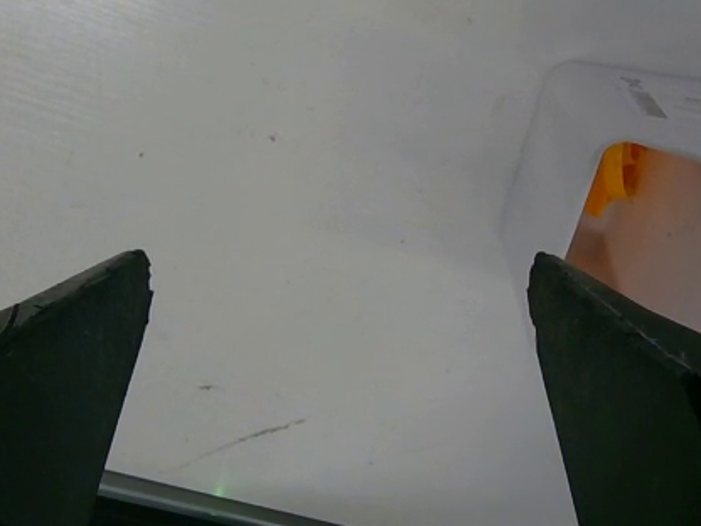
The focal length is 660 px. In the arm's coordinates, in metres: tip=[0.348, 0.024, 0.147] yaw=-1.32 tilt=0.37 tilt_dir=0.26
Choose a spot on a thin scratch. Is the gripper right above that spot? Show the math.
Thin scratch: at (267, 432)
Spot straight below the gripper: (352, 68)
Gap right in the picture: about -0.052 m
Gap up in the picture: about -0.217 m
Picture right, in the arm's axes = (cos(yaw), sin(yaw)) = (cos(-1.32), sin(-1.32)) = (0.248, -0.969)
Picture up, in the arm's axes = (-sin(yaw), cos(yaw)) = (0.969, 0.248)
Move = gap right * picture right + gap up * picture up = -0.052 * (0.248, -0.969) + (-0.217) * (0.969, 0.248) = (-0.223, -0.003) m
New position = tip + move = (0.348, 0.024) + (-0.223, -0.003) = (0.125, 0.021) m
Distance to move = sqrt((-0.223)^2 + (-0.003)^2) = 0.223 m
Lined up (within 0.02 m)? 0.223 >= 0.02, so no
